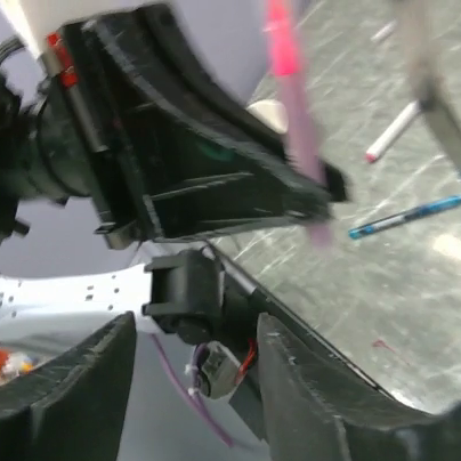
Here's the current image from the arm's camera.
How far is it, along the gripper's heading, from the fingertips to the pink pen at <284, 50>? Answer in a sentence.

Along the tool axis, the pink pen at <284, 50> sits beyond the tool tip by 82 mm.

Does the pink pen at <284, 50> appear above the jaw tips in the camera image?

Yes.

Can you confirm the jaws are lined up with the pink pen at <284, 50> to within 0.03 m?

No.

